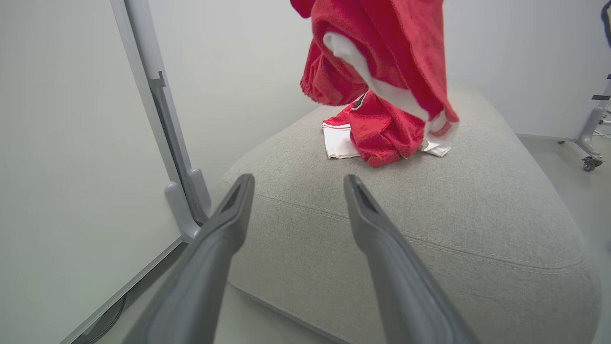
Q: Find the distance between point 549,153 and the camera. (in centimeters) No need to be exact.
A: 90
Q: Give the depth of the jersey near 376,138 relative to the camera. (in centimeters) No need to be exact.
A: 35
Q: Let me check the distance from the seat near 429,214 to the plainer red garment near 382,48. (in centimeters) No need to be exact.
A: 22
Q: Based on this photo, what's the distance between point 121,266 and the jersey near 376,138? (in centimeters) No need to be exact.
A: 61
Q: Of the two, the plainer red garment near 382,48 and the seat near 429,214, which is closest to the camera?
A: plainer red garment
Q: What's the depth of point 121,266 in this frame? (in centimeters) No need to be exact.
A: 51
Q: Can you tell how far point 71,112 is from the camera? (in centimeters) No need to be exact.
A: 39
